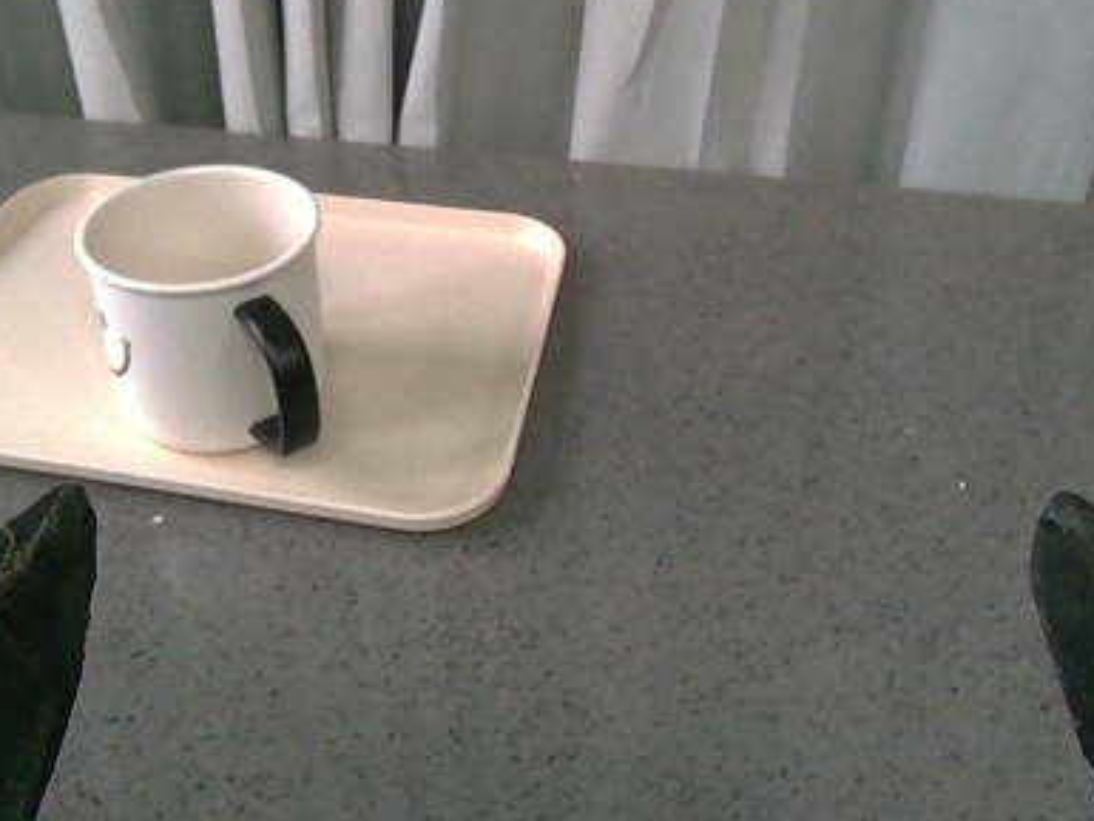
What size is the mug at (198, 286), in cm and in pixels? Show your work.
True span ≈ 11.8 cm
Edges: (196, 169), (202, 450)
Span in the image = √((202 − 196)² + (450 − 169)²) = 281 px
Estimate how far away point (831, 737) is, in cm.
35.2
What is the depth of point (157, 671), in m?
0.374
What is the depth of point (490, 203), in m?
0.644
